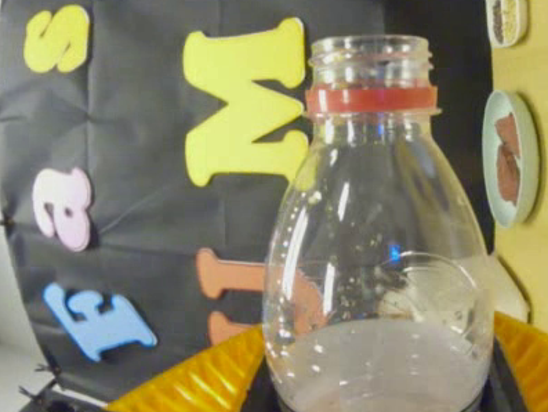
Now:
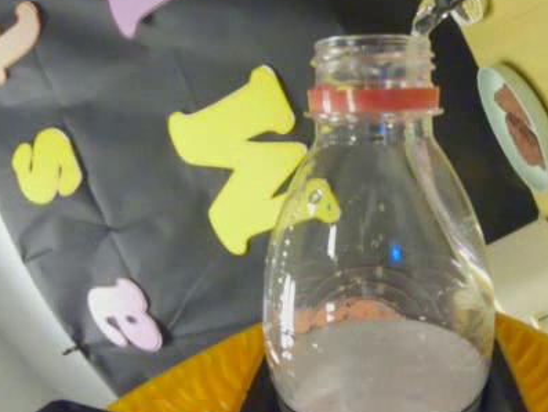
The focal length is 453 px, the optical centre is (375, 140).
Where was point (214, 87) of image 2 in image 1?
[243, 22]
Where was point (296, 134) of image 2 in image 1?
[299, 92]
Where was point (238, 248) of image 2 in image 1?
[200, 179]
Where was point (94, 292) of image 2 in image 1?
[45, 173]
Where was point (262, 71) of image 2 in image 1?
[293, 22]
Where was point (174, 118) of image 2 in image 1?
[194, 36]
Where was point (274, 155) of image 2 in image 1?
[271, 104]
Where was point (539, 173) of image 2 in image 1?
[508, 208]
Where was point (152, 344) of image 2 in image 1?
[76, 244]
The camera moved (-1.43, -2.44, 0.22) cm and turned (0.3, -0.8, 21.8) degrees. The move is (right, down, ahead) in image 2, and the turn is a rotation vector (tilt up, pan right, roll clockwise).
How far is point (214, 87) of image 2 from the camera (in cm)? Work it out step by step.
Same point in image 1: (243, 22)
Lens distortion: too large to triangulate
Estimated depth: about 87.6 cm
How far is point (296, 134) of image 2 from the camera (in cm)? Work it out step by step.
Same point in image 1: (299, 92)
Lens distortion: too large to triangulate
Estimated depth: about 86.7 cm
